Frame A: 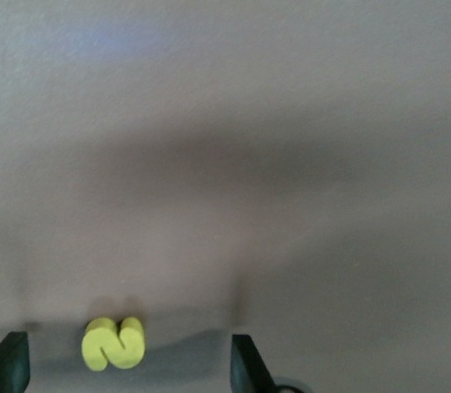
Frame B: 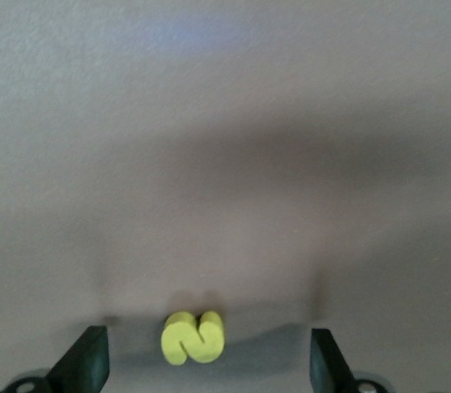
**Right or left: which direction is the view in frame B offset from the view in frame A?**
Left

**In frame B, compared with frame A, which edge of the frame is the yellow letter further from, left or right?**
Left

